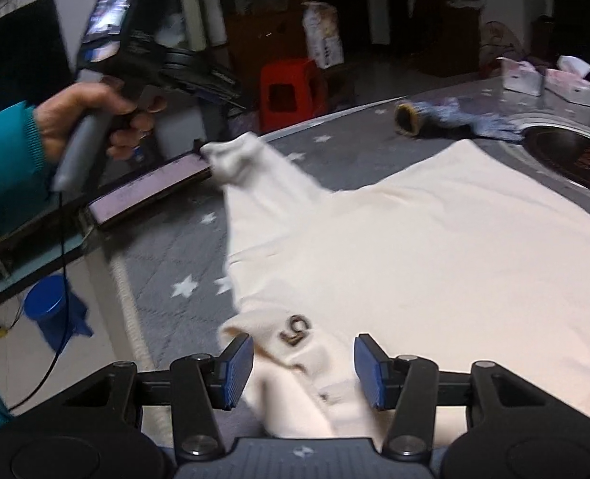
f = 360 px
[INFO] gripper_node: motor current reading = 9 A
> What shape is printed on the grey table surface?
The grey table surface is printed with pale stars.
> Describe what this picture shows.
A cream-coloured piece of fabric lies spread on a grey table, with black gripper fingers along the bottom edge and a hand holding a dark device at the upper left.
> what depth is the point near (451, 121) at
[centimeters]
40.6 cm
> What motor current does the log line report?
The log line reports a motor current of 9 A.
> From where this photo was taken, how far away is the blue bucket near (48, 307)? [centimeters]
92.6 cm
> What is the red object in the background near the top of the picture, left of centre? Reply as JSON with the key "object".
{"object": "plastic stool"}
